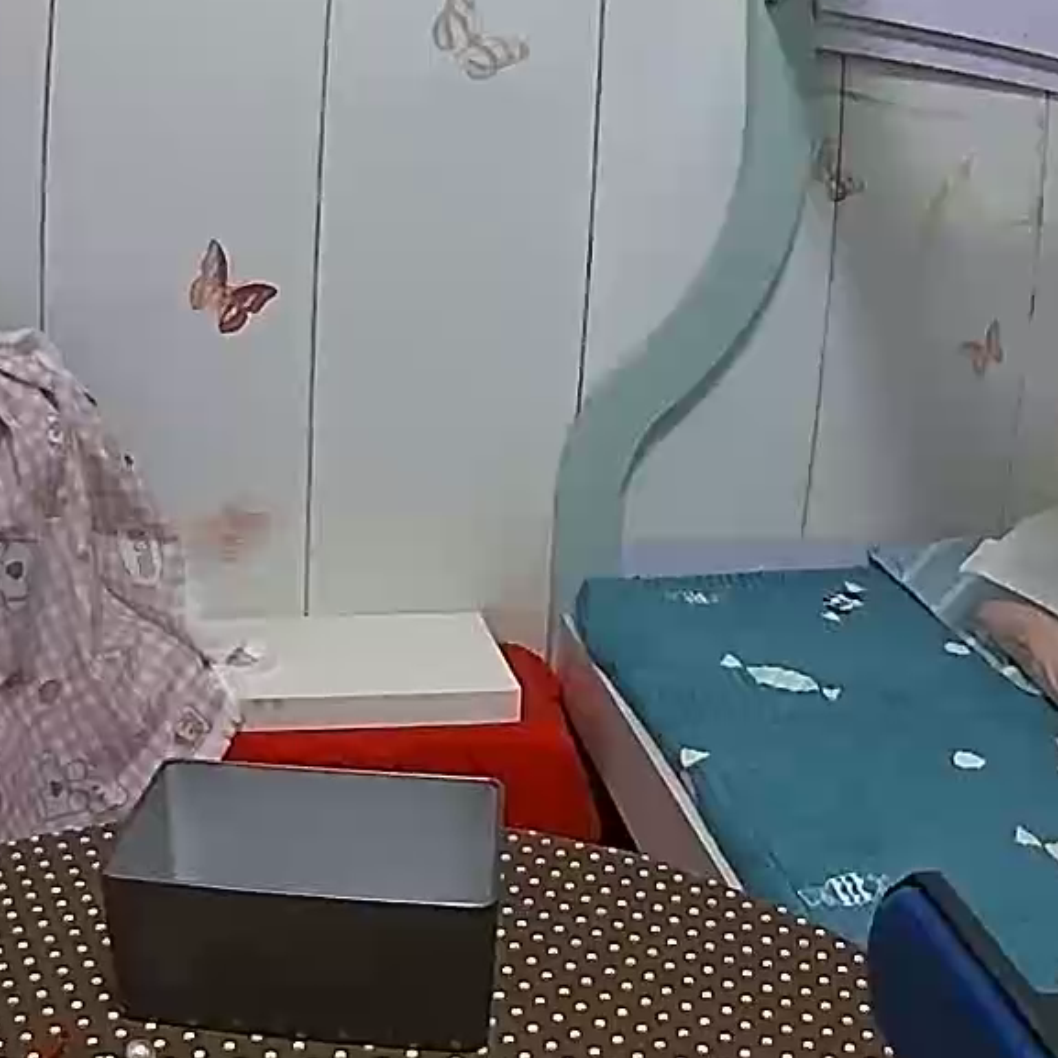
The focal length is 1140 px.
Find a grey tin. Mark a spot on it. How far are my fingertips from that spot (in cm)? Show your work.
Where the fingertips would meet: at (421, 879), depth ≈ 12.9 cm
Grey tin: at (305, 932), depth ≈ 38.3 cm
Ahead = object depth - fingertip depth = 38.3 - 12.9 = 25.4 cm
Right of the fingertips ≈ -3.9 cm
Down from the fingertips ≈ 9.2 cm
Straight-line distance = √(ahead² + right² + down²) = √(25.4² + (-3.9)² + 9.2²) = 27.3 cm
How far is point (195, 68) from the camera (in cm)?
147.5
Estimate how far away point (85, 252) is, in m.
1.53
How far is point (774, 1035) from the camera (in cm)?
39.7
